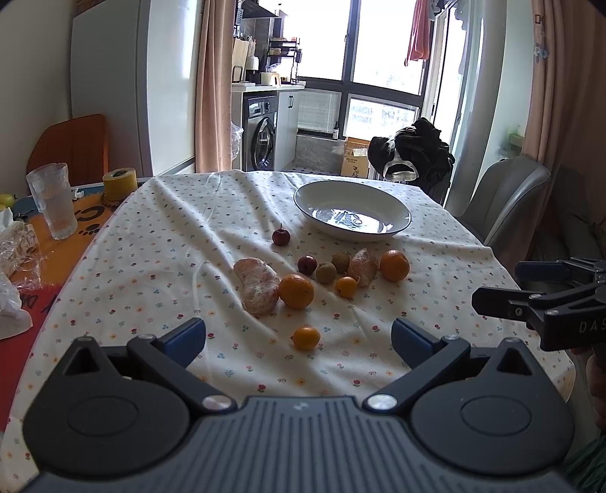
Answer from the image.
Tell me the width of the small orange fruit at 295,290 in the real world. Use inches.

1.6

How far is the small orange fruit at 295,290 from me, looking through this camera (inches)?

11.7

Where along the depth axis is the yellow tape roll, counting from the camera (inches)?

19.3

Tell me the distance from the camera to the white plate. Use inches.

20.5

